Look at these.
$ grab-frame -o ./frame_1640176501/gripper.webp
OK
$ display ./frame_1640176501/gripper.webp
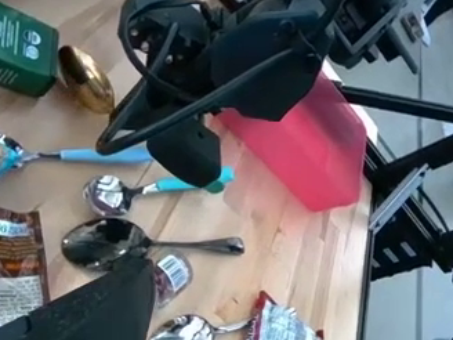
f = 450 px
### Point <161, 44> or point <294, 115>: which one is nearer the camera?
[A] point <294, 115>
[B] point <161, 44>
B

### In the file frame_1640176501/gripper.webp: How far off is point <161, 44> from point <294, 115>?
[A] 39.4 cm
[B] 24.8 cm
A

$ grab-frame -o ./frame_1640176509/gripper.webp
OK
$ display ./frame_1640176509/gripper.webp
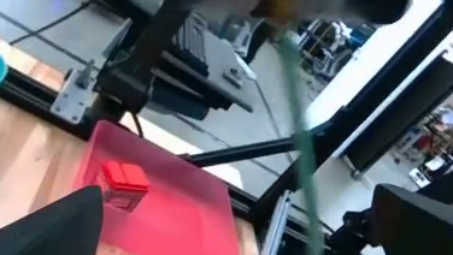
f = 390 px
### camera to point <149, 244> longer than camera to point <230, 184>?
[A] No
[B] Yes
A

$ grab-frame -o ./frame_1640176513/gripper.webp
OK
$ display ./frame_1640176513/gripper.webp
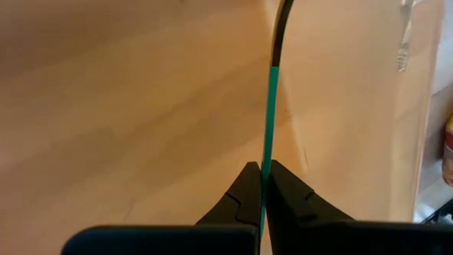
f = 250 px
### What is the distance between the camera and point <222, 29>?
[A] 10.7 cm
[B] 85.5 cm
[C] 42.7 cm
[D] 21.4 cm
A

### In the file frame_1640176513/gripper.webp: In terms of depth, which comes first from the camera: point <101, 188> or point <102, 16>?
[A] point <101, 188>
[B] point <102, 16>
B

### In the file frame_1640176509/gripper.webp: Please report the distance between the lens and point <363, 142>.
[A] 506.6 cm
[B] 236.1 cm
A

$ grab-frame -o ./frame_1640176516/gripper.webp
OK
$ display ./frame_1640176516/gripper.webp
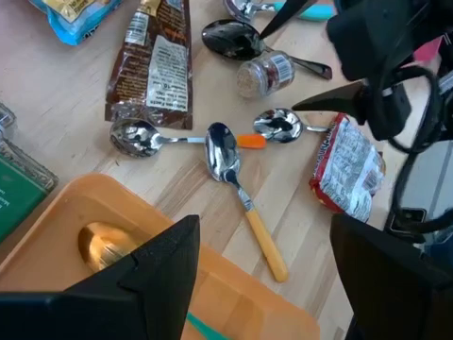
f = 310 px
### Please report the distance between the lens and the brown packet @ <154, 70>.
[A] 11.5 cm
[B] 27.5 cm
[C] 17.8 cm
B

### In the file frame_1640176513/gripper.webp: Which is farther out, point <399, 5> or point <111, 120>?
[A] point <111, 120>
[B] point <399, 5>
B

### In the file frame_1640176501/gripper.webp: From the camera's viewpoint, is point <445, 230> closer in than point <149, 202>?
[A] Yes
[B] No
B

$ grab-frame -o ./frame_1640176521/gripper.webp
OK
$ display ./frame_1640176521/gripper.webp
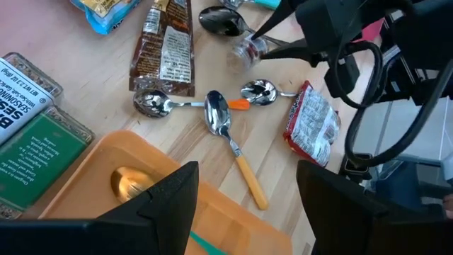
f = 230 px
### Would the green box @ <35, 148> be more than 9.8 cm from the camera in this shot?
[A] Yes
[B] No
A

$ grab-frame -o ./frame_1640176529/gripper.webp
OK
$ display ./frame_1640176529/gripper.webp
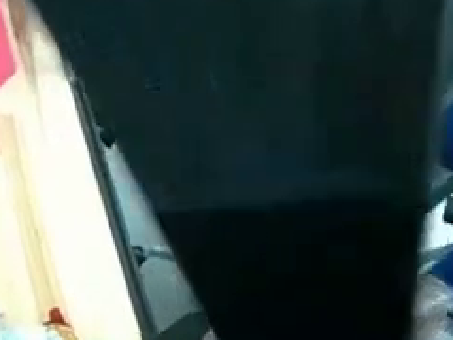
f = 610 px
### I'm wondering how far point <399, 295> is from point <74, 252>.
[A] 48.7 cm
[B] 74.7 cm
A

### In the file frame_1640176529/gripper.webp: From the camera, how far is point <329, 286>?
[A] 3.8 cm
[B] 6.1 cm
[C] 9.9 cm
B

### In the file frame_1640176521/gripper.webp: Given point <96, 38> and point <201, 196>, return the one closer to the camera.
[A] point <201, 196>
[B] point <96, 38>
B

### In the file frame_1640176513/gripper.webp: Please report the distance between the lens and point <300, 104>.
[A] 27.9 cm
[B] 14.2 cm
B

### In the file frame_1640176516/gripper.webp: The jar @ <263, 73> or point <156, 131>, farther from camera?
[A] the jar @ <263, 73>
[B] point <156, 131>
A

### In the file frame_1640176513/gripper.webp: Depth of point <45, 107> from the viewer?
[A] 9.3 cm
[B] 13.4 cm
A

